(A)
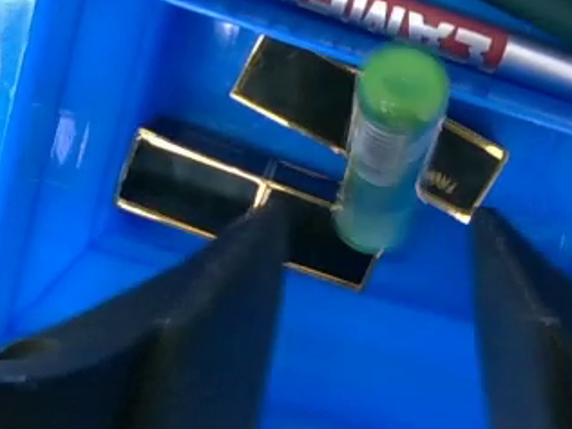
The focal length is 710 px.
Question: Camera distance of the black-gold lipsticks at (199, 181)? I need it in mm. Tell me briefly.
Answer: About 200 mm from the camera.

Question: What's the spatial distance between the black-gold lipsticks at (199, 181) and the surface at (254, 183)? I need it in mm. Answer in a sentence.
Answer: It's about 15 mm.

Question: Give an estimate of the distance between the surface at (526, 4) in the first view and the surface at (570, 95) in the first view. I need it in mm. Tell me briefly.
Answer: Around 29 mm, point to point.

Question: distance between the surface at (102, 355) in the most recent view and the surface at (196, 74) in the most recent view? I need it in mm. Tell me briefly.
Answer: About 145 mm apart.

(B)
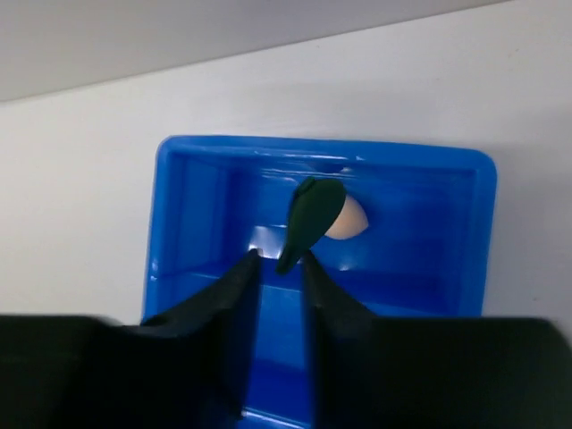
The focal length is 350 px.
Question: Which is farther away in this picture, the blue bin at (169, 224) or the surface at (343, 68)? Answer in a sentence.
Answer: That would be the surface at (343, 68).

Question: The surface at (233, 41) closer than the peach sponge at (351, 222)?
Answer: No

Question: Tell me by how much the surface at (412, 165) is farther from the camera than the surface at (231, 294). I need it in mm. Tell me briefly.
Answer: About 89 mm further away.

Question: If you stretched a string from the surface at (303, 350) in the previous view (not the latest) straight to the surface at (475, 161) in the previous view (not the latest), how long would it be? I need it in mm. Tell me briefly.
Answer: About 69 mm apart.

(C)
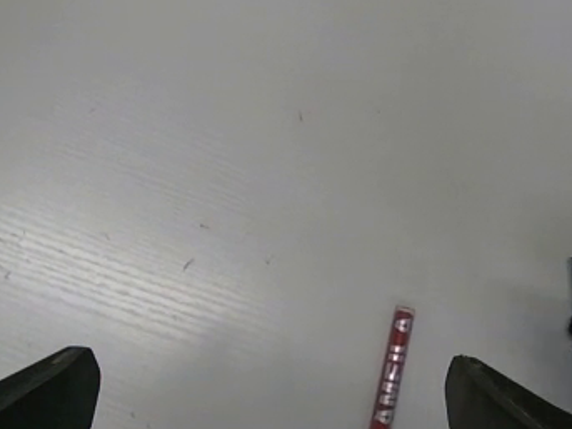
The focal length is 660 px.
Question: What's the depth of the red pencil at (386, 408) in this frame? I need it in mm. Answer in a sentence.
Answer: It's roughly 400 mm from the lens.

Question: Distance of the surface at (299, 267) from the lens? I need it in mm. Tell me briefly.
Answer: 420 mm from the camera.

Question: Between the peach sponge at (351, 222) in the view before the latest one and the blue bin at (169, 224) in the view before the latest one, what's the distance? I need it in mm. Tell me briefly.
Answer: Looks like 123 mm.

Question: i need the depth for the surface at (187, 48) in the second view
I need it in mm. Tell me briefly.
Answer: Approximately 291 mm.

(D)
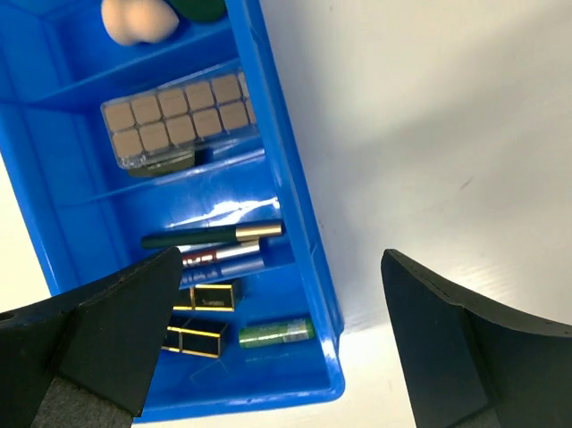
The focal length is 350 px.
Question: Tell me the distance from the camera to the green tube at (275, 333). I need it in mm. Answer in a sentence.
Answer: I'd estimate 301 mm.

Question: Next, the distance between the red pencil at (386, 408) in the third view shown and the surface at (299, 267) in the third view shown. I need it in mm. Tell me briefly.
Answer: 104 mm

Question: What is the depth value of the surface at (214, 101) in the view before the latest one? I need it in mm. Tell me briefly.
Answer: Approximately 434 mm.

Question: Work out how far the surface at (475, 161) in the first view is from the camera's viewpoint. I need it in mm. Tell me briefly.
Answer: Around 194 mm.

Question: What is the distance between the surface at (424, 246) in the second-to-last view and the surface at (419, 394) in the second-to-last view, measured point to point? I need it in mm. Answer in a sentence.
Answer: My estimate is 97 mm.

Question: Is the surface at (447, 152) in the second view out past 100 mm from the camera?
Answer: Yes

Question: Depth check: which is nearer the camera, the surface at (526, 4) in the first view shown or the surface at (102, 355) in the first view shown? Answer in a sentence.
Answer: The surface at (102, 355) in the first view shown sits closer.

